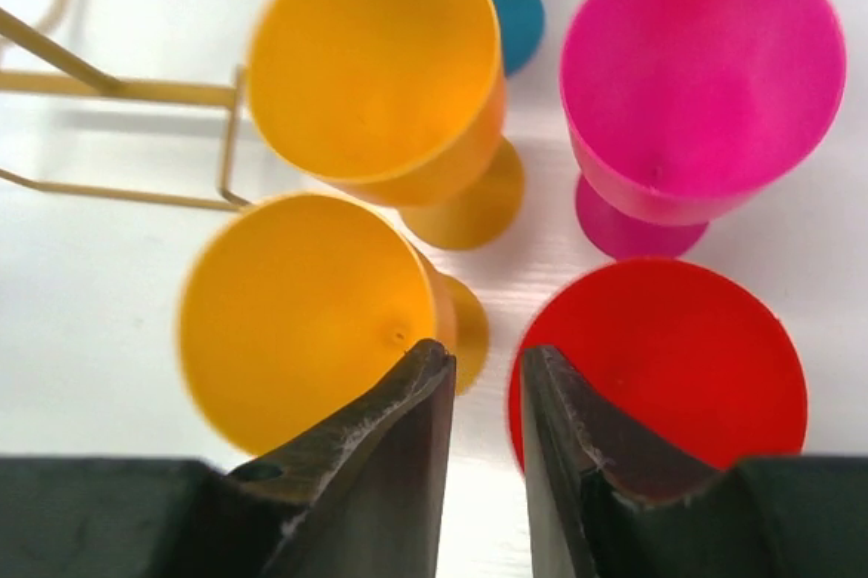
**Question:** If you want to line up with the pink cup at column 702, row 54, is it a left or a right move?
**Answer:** right

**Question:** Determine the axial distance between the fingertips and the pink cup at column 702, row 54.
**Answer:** 137 mm

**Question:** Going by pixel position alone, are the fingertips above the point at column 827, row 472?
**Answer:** yes

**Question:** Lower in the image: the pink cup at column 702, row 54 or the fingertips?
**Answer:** the fingertips

